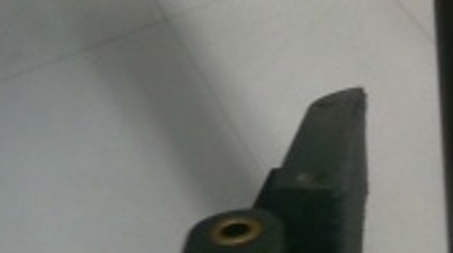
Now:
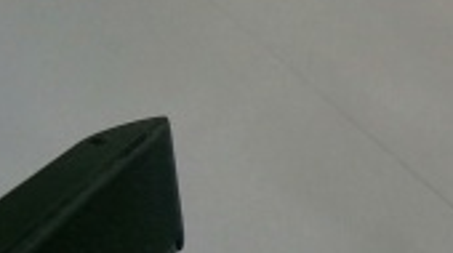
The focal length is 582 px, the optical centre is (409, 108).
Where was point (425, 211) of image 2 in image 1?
out of view
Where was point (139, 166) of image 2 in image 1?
on the gripper
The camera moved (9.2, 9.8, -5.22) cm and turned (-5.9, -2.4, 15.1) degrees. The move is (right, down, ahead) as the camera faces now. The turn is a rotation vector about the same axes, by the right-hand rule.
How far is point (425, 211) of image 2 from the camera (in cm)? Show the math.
Match in image 1: out of view, so can't triangulate
Estimated depth ~ 19.2 cm
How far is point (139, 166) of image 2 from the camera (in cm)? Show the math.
Match in image 1: it moves with the camera, so can't triangulate
Estimated depth ~ 7.8 cm
